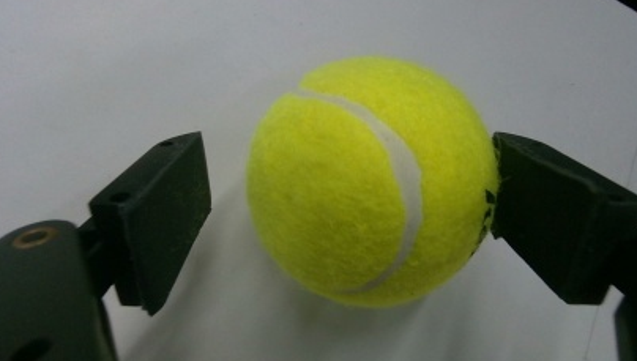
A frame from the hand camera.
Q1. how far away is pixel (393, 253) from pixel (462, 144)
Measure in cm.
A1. approximately 2.7 cm

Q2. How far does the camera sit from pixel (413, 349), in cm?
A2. approximately 11.2 cm

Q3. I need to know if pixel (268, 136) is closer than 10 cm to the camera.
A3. yes

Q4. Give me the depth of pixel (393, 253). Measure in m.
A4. approximately 0.067 m

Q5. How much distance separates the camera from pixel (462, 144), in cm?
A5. approximately 7.1 cm

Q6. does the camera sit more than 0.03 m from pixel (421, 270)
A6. yes

